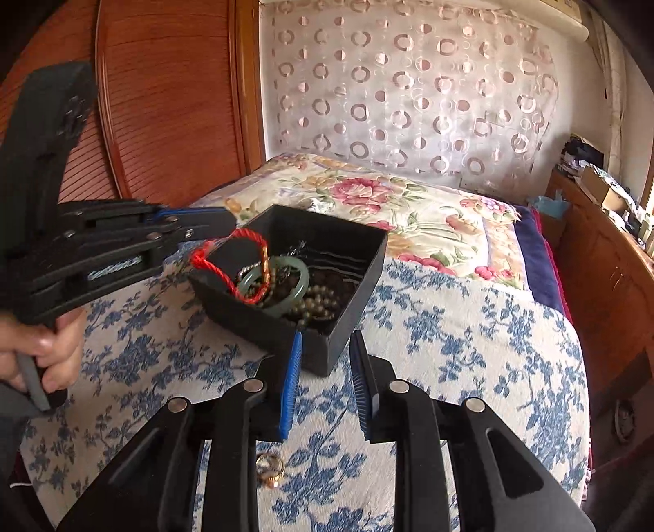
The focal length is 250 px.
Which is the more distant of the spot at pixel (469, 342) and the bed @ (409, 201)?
The bed @ (409, 201)
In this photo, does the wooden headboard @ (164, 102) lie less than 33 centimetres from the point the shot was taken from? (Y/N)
N
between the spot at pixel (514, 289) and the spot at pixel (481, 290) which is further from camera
The spot at pixel (514, 289)
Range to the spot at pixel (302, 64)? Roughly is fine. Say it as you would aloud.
One hundred forty-nine centimetres
